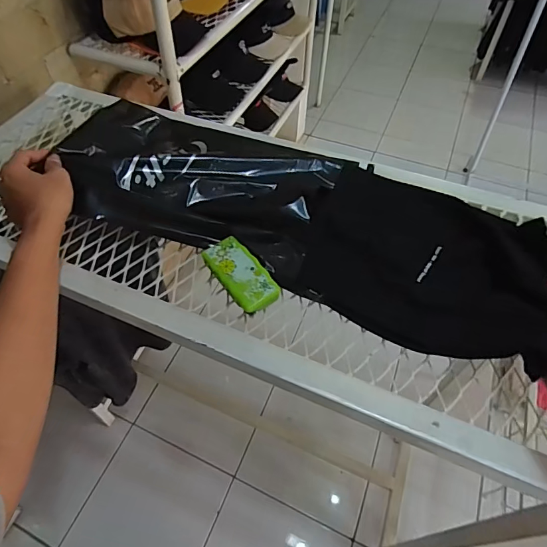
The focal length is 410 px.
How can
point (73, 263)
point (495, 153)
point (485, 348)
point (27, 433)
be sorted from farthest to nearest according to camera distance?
point (495, 153) > point (73, 263) > point (485, 348) > point (27, 433)

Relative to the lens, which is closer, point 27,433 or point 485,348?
point 27,433

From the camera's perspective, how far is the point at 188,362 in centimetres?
156.2

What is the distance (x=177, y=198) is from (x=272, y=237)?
14.7 cm

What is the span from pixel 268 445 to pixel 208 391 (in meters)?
0.278

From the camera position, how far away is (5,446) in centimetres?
33.2

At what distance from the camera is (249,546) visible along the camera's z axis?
4.259ft

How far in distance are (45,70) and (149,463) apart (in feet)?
4.000

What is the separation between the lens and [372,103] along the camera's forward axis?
99.84 inches

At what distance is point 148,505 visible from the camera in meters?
1.353

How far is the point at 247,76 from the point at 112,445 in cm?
130.5

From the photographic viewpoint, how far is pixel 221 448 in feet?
4.746

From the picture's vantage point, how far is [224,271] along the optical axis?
0.501 m

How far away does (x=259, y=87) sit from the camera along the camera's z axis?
4.076 ft

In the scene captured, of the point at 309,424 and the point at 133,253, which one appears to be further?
the point at 309,424

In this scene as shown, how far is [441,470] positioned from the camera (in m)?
1.455

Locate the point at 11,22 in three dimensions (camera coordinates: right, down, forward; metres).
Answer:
(-0.508, -0.485, 0.736)

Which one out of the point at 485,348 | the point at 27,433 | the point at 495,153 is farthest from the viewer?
the point at 495,153

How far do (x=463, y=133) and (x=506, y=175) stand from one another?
376mm

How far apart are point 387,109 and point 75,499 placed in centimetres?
247.1

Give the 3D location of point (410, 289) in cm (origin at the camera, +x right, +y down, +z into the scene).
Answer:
(16.7, 1.8, 52.1)

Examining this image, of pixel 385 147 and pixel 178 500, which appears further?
pixel 385 147

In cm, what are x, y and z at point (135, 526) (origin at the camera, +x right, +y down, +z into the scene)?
(-43.0, 77.2, 131.6)
